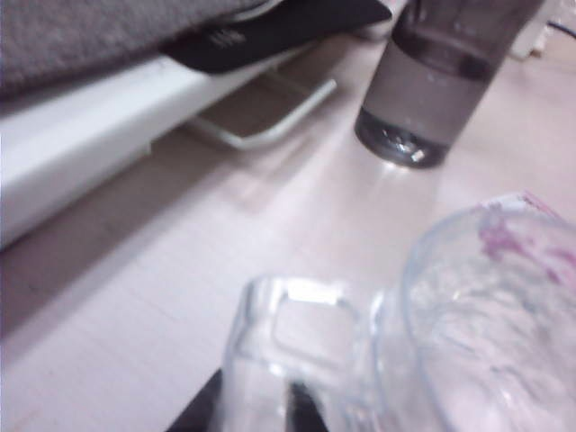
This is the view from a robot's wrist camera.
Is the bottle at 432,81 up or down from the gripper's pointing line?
up
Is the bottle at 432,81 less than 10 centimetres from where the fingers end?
no
